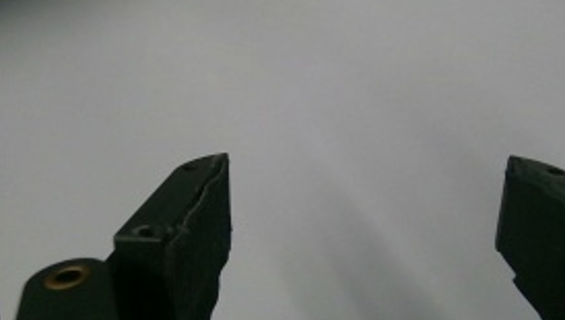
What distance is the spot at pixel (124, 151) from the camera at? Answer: 241 millimetres.
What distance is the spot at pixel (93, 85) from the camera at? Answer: 276 millimetres.
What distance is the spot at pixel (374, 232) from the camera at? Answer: 184 millimetres.
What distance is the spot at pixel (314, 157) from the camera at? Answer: 210 millimetres.
